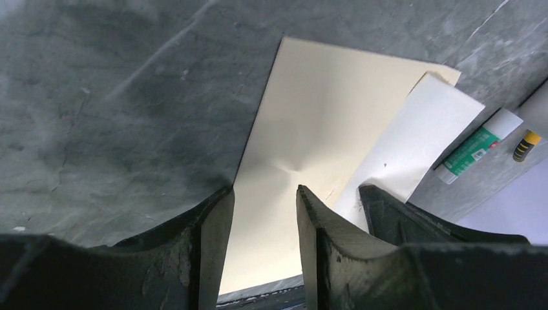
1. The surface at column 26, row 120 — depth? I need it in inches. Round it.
It's about 3 in away.
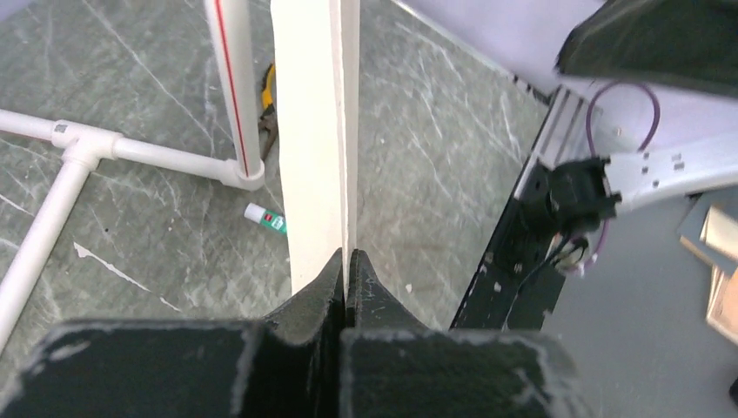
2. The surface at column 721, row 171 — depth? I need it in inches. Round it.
It's about 15 in away.
